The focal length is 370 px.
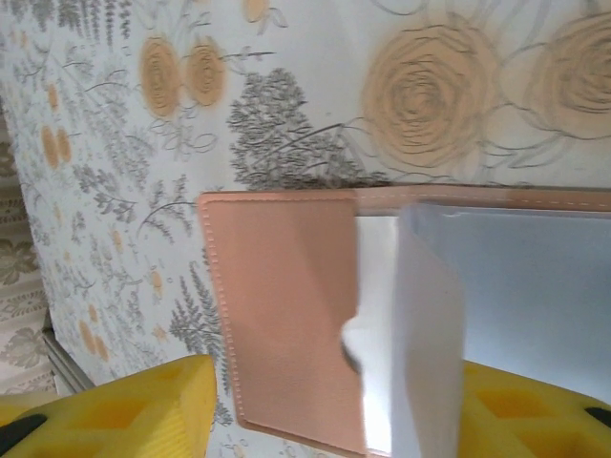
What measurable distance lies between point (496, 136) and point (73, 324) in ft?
1.591

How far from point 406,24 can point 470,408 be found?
9.8 centimetres

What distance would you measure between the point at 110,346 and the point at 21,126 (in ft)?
0.814

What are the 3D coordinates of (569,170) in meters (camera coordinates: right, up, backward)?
(0.062, 0.014, -0.087)

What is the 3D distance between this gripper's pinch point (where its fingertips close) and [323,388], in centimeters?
4.8

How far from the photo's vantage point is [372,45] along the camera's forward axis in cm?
11.3

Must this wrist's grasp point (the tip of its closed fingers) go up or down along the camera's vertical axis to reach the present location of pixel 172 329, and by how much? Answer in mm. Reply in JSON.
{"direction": "down", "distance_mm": 34}

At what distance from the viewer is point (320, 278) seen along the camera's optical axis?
0.123m

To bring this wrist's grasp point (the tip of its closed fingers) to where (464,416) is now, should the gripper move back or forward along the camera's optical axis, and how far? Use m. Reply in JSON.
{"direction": "back", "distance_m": 0.030}

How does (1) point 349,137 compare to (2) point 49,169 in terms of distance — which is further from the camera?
(2) point 49,169

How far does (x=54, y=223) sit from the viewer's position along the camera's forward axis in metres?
0.387

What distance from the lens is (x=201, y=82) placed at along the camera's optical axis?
0.172 metres

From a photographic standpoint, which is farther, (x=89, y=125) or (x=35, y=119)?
(x=35, y=119)

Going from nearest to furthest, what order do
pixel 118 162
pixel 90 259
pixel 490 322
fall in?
pixel 490 322 < pixel 118 162 < pixel 90 259

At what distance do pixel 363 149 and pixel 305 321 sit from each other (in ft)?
0.203

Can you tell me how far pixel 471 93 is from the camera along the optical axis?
0.098 meters

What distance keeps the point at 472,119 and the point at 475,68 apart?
0.013m

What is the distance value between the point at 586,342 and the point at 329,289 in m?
0.070

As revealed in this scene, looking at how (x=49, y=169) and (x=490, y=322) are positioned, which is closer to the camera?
(x=490, y=322)

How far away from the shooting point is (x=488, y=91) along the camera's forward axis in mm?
95

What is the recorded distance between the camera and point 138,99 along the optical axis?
213 mm

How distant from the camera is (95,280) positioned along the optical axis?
340 mm

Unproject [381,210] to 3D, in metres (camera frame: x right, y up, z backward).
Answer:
(0.022, 0.006, -0.114)

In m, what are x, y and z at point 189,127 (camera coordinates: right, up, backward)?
(-0.060, 0.051, -0.186)

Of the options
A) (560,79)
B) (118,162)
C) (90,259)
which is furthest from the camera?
(90,259)

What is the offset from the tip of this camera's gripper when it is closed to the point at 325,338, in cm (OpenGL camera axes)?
(0.5, -0.2, -3.5)

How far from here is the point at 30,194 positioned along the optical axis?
42.5cm
